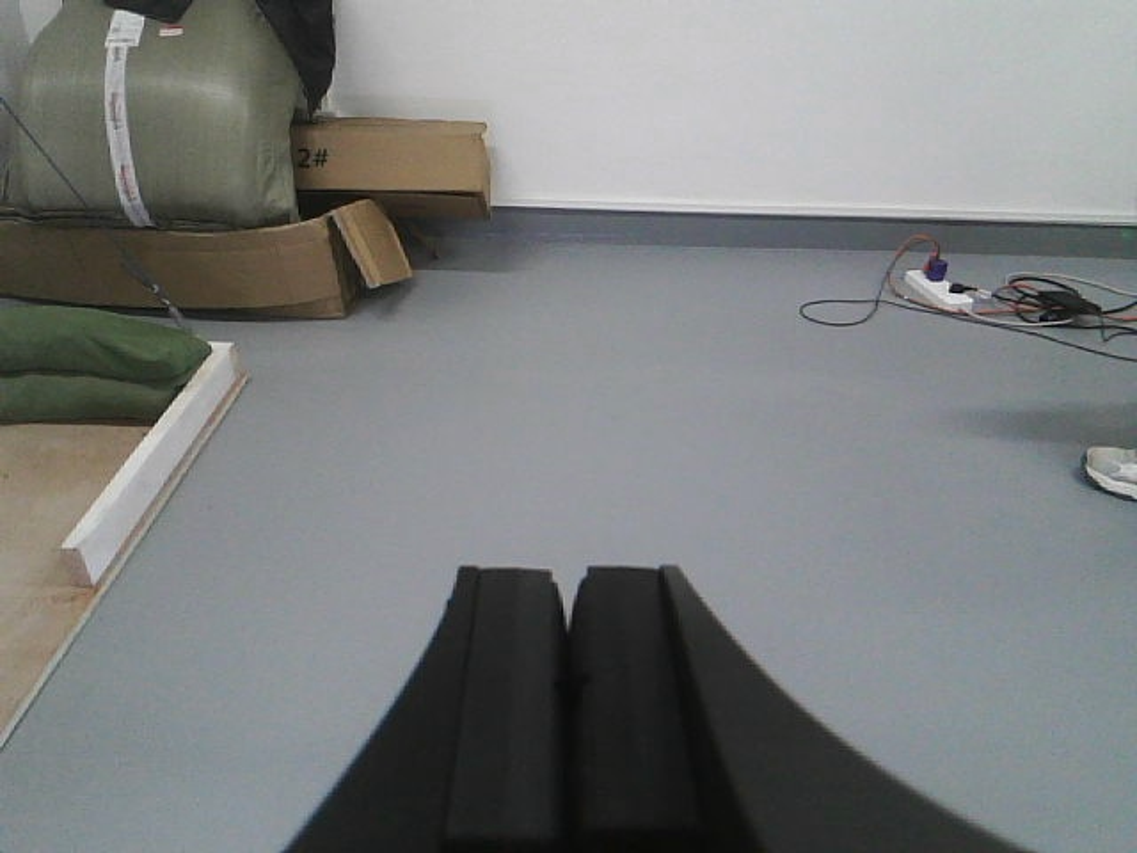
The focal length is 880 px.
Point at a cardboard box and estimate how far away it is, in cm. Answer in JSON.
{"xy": [420, 167], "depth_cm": 226.5}
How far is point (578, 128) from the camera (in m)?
2.493
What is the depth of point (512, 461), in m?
1.696
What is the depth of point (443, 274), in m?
2.443
